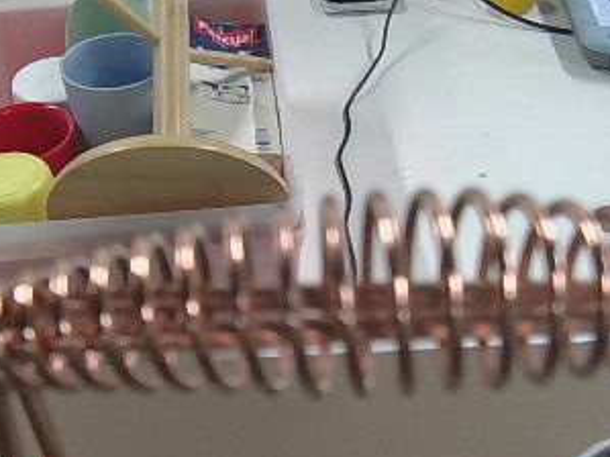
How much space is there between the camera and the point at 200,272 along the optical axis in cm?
9.9

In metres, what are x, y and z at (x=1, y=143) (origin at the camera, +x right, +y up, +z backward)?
(-0.222, 0.062, -0.693)

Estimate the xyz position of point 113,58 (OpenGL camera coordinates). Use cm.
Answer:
(-14.0, 12.4, -69.8)

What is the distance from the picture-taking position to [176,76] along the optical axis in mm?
644

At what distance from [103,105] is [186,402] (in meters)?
0.261

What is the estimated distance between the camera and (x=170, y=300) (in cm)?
9.8

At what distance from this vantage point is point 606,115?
33.64 inches

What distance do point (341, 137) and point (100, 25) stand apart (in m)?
0.225

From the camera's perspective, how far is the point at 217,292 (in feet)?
0.323

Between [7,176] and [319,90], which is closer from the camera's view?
[7,176]

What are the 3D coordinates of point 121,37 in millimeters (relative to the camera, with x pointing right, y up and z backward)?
(-135, 140, -701)

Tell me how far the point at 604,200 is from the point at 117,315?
71.9cm

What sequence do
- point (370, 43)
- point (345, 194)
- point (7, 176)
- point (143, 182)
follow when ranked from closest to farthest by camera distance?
point (143, 182), point (7, 176), point (345, 194), point (370, 43)

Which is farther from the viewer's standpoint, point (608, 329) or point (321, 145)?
point (321, 145)

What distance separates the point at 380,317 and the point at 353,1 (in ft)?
3.059

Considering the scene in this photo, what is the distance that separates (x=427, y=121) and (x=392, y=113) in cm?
3.3

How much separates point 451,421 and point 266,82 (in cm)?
32.6

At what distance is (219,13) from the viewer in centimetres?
78.7

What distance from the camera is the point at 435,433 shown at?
1.539ft

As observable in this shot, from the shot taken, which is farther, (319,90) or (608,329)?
(319,90)

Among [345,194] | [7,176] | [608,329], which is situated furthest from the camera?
[345,194]

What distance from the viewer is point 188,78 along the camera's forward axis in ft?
2.146

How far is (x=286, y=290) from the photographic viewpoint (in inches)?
3.95
